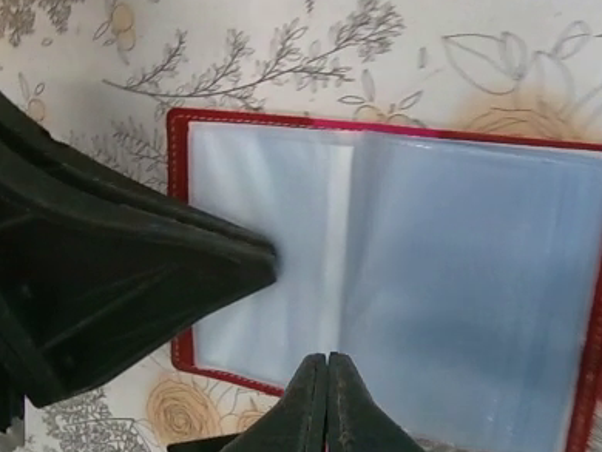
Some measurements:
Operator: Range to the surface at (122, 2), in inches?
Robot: Approximately 9.3 inches
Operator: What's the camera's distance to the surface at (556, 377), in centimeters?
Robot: Approximately 17.6 centimeters
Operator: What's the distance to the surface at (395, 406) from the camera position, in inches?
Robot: Approximately 7.8 inches
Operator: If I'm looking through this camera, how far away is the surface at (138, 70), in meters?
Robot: Approximately 0.238 meters
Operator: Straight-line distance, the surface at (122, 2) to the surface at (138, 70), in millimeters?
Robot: Approximately 24 millimeters
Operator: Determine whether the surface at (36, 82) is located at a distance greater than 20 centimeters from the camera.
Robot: Yep
